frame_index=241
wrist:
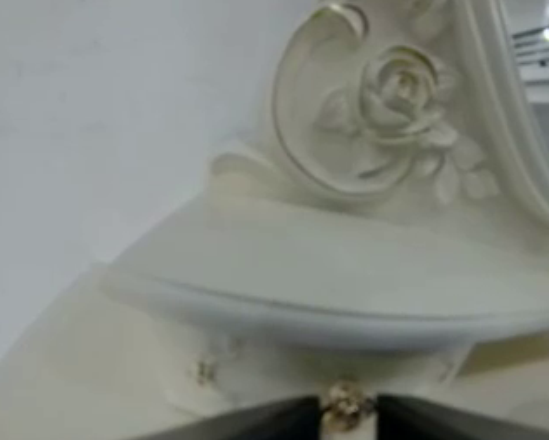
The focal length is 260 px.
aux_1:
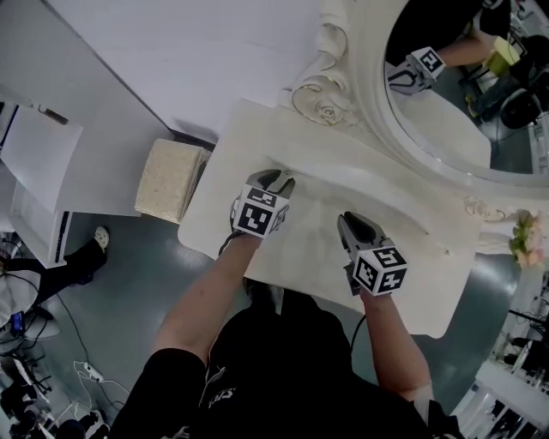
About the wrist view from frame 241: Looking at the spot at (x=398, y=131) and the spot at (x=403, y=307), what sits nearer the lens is the spot at (x=403, y=307).
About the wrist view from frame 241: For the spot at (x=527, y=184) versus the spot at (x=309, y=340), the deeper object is the spot at (x=527, y=184).
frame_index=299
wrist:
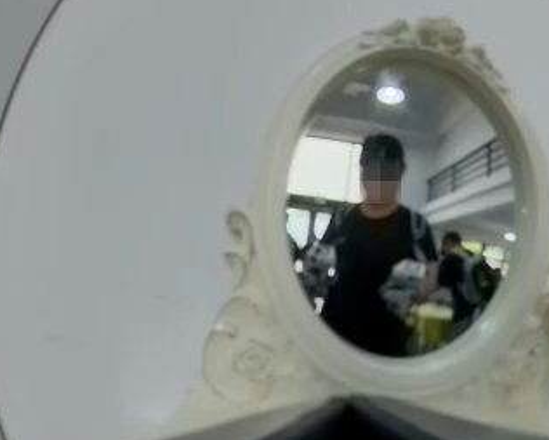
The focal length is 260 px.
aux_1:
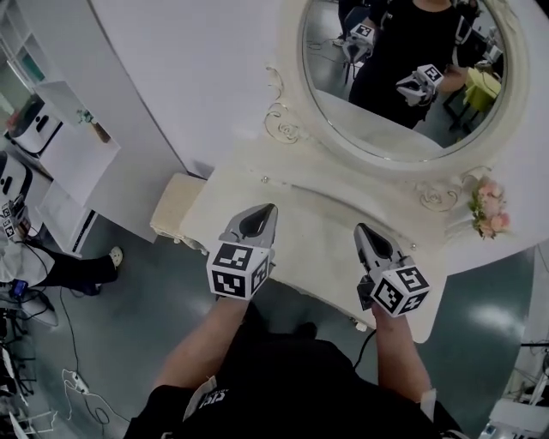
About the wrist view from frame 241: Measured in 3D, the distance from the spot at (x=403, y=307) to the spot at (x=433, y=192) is 14.8 centimetres.
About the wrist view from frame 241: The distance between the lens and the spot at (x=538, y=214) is 18.7 centimetres.
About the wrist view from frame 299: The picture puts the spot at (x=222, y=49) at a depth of 49.9 centimetres.
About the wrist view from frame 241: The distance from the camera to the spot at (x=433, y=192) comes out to 19.3 centimetres.
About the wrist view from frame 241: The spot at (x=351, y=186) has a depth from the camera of 18.8 centimetres.
